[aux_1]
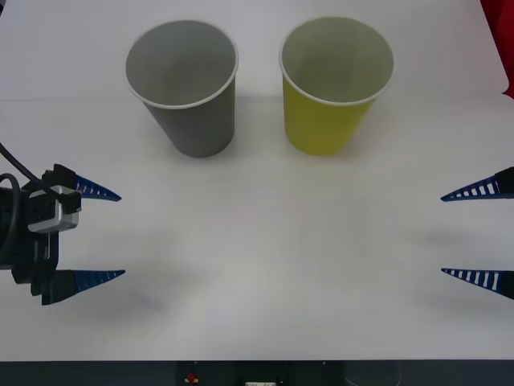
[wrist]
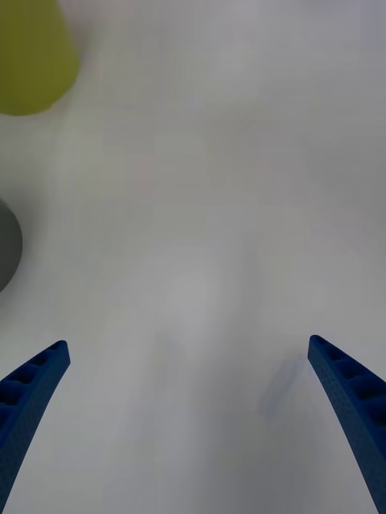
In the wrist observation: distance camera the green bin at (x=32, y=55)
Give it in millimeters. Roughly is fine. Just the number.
369
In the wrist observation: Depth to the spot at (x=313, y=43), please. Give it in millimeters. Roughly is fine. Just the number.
434
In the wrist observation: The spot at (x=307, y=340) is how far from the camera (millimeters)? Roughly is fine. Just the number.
330
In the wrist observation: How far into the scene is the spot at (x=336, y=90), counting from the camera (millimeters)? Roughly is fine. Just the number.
412
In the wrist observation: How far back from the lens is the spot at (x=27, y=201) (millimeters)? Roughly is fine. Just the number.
397
